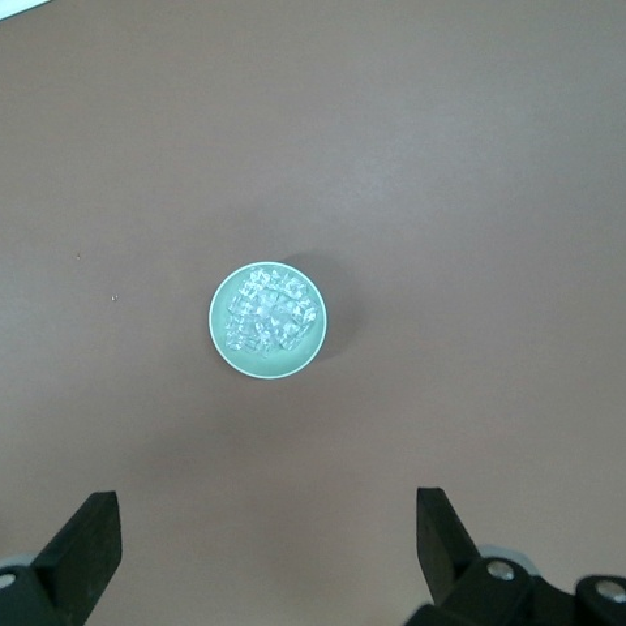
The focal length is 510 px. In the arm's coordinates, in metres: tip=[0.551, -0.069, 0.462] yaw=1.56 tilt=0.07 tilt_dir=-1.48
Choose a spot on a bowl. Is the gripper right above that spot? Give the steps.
Bowl: at (224, 348)
Where the gripper would land: (316, 321)
Error right in the picture ≈ -0.106 m
Error up in the picture ≈ -0.030 m
Picture right, in the arm's axes = (cos(yaw), sin(yaw)) = (cos(1.56), sin(1.56)) = (0.011, 1.000)
Picture up, in the arm's axes = (-sin(yaw), cos(yaw)) = (-1.000, 0.011)
Move = error right * picture right + error up * picture up = -0.106 * (0.011, 1.000) + (-0.030) * (-1.000, 0.011) = (0.029, -0.106) m
Goal = tip + move = (0.551, -0.069) + (0.029, -0.106) = (0.580, -0.175) m
Length of the move = sqrt(0.029^2 + (-0.106)^2) = 0.110 m
Lined up (within 0.02 m)? 0.110 >= 0.02, so no
